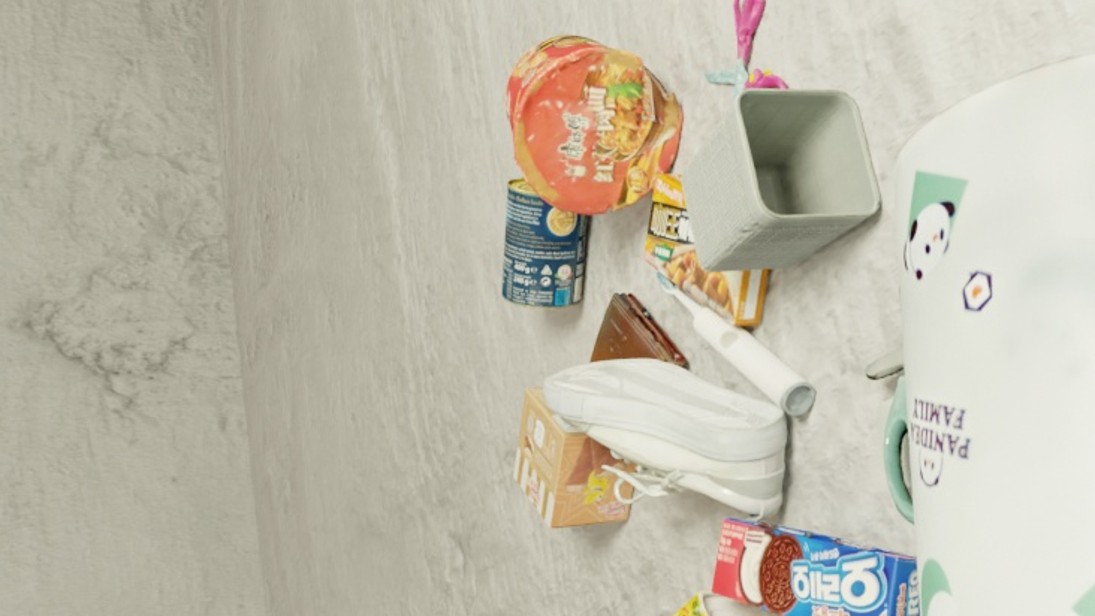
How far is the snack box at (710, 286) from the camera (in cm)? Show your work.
Edges: (650, 206), (761, 321)
Physical span ≈ 12.3 cm
Apparent span = √((761 - 650)² + (321 - 206)²) = 160 px
Focal length ≈ 1370 px
Distance from the camera = focal length · physical span / apparent span = 1370 · 12.3 / 160 = 105.3 cm
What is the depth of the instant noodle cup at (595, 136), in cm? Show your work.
Edges: (586, 37), (586, 215)
Physical span ≈ 14.7 cm
Apparent span = 215 - 37 = 178 px
Distance from the camera = focal length · physical span / apparent span = 1370 · 14.7 / 178 = 113.1 cm
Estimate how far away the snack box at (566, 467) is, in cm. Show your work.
Edges: (519, 425), (628, 517)
Physical span ≈ 12.8 cm
Apparent span = √((628 - 519)² + (517 - 425)²) = 143 px
Distance from the camera = focal length · physical span / apparent span = 1370 · 12.8 / 143 = 122.6 cm
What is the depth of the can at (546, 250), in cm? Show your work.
Edges: (524, 180), (524, 306)
Physical span ≈ 11.6 cm
Apparent span = 306 - 180 = 126 px
Distance from the camera = focal length · physical span / apparent span = 1370 · 11.6 / 126 = 126.1 cm
